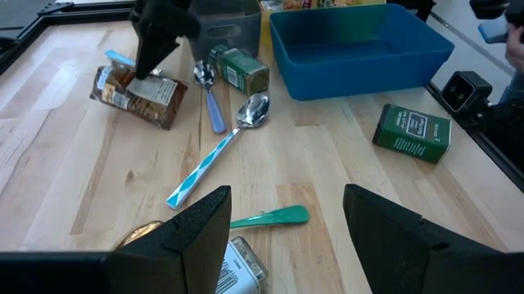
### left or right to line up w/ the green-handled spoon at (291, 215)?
right

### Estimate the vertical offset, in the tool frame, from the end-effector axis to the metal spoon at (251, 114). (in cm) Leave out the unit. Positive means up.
-2.5

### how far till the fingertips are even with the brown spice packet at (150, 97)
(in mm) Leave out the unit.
278

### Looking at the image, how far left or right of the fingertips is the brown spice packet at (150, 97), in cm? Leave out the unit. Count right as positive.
-17.2

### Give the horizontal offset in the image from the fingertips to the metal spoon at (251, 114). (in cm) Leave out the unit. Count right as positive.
-2.9

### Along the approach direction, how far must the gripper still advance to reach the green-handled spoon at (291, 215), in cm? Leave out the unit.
13.8

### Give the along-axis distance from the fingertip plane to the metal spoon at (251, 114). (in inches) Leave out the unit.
10.5

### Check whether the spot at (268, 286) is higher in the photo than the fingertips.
no

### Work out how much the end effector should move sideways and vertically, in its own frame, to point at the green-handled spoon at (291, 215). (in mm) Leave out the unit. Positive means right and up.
[18, -102]

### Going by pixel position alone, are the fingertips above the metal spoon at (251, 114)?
no

